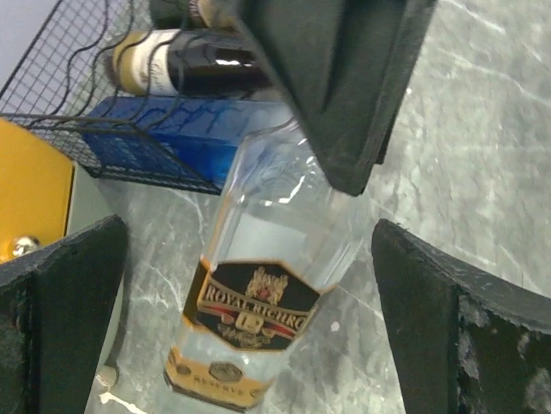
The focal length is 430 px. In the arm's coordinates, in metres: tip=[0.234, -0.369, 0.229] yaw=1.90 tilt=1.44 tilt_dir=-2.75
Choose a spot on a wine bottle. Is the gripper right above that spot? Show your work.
Wine bottle: at (283, 248)
Where the gripper would land: (295, 265)
Error right in the picture ≈ -0.003 m
Error up in the picture ≈ 0.005 m
Picture right, in the arm's axes = (cos(yaw), sin(yaw)) = (cos(1.90), sin(1.90)) = (-0.323, 0.946)
Picture up, in the arm's axes = (-sin(yaw), cos(yaw)) = (-0.946, -0.323)
Move = error right × picture right + error up × picture up = -0.003 × (-0.323, 0.946) + 0.005 × (-0.946, -0.323) = (-0.004, -0.004) m
Target = tip + move = (0.234, -0.369) + (-0.004, -0.004) = (0.230, -0.373) m
Distance to move = √((-0.004)² + (-0.004)²) = 0.006 m
Lined up (within 0.02 m)? 0.006 < 0.02, so yes
